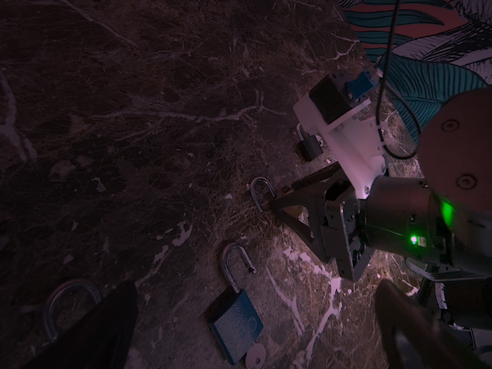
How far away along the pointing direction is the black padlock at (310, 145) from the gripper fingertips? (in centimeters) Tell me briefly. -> Something like 23.9 centimeters.
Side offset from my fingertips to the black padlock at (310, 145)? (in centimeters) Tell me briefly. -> Something like 8.1 centimeters right.
